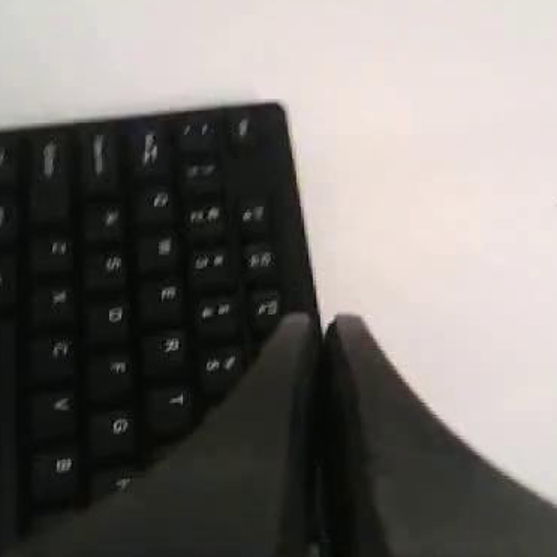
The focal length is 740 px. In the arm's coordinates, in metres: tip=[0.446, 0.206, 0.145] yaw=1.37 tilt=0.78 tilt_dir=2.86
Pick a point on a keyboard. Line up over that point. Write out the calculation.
Keyboard: at (114, 264)
Spot straight below the gripper: (264, 476)
Error right in the picture ≈ -0.060 m
Error up in the picture ≈ 0.071 m
Picture right, in the arm's axes = (cos(yaw), sin(yaw)) = (cos(1.37), sin(1.37)) = (0.199, 0.980)
Picture up, in the arm's axes = (-sin(yaw), cos(yaw)) = (-0.980, 0.199)
Move = error right × picture right + error up × picture up = -0.060 × (0.199, 0.980) + 0.071 × (-0.980, 0.199) = (-0.082, -0.045) m
Goal = tip + move = (0.446, 0.206) + (-0.082, -0.045) = (0.364, 0.161) m
Length of the move = √((-0.082)² + (-0.045)²) = 0.094 m
Lined up to begin with (within 0.02 m)? 0.094 ≥ 0.02, so no
